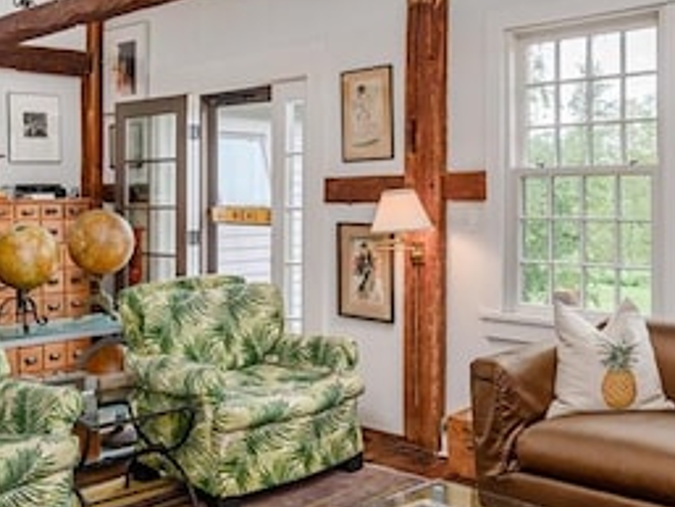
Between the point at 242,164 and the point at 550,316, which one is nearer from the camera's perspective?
the point at 550,316

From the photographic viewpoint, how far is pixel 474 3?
4393 millimetres

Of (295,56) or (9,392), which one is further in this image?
(295,56)

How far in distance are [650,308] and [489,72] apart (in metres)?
1.36

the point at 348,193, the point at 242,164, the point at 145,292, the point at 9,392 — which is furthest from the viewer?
the point at 242,164

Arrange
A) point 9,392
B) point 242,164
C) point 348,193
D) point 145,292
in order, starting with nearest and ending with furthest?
point 9,392 → point 145,292 → point 348,193 → point 242,164

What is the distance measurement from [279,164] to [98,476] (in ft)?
7.35

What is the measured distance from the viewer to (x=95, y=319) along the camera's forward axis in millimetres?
4326

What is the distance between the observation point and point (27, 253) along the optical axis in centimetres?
358

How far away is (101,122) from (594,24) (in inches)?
164

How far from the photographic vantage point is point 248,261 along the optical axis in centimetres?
594

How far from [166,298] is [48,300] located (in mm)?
2380

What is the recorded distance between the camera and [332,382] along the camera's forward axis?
4069mm

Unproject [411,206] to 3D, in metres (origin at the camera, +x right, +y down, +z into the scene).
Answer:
(0.36, -0.25, 4.38)

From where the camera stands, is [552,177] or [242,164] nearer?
[552,177]

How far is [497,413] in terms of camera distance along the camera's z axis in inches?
133

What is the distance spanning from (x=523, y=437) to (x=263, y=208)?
2804 millimetres

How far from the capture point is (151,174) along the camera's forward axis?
21.1ft

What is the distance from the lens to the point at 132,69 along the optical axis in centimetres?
655

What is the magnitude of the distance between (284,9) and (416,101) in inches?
50.7

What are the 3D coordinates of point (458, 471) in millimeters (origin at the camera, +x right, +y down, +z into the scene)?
(537, 976, 4047)

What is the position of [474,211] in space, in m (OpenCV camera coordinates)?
(0.69, -0.22, 4.47)

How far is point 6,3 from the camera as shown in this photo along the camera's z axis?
6558mm
